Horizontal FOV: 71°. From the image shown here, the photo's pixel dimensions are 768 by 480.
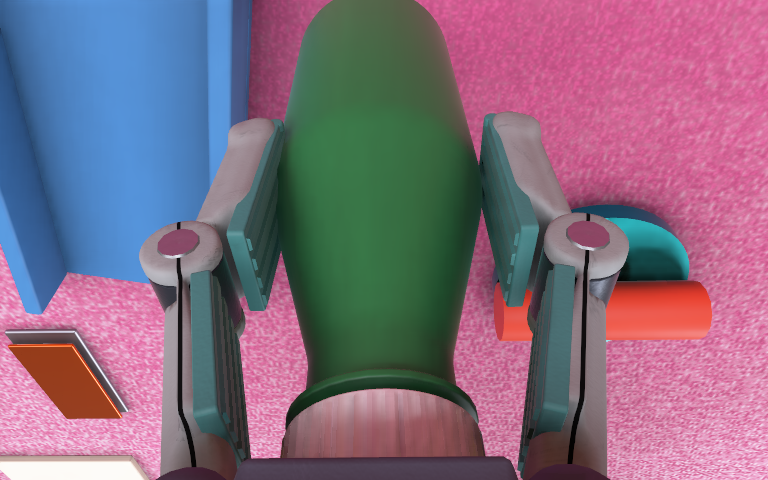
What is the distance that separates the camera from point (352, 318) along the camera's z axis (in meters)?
0.097

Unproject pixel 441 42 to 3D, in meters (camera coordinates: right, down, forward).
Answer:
(0.019, -0.065, 0.180)

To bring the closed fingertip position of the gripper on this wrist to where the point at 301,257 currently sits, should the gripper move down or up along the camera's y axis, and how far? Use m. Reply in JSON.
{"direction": "down", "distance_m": 0.017}

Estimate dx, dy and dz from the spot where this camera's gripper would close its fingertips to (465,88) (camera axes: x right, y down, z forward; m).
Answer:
(0.041, -0.062, 0.137)

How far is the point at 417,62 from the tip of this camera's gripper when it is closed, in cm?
3.8

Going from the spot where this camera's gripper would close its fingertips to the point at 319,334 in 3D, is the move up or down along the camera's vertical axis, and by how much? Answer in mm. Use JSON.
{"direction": "down", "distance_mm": 31}

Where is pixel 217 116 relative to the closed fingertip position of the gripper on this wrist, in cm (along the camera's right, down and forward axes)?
(-7.2, -4.0, 10.0)

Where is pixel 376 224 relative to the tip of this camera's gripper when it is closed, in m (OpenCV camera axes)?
(-0.002, 0.011, -0.028)

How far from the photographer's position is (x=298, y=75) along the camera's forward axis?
6.43 inches

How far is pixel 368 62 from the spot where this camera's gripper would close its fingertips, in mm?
34

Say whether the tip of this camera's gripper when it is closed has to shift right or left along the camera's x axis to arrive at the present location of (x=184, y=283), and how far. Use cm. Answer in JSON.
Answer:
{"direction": "left", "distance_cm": 3.6}

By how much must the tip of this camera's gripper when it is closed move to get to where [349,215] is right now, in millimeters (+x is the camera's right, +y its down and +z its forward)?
(-7, 9, -26)

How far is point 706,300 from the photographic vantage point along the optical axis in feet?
1.039

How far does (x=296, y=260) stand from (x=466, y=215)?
0.128ft

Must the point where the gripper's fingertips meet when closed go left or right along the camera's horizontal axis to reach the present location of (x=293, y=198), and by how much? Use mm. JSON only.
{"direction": "left", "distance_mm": 20}

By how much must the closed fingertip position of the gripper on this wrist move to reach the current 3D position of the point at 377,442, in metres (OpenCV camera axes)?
(-0.001, 0.042, -0.059)

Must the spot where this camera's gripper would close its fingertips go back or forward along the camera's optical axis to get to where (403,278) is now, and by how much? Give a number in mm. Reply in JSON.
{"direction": "back", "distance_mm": 34}

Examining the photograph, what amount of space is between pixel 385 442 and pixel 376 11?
5.39 inches

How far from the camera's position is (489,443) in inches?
20.38

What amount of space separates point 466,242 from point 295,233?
37mm
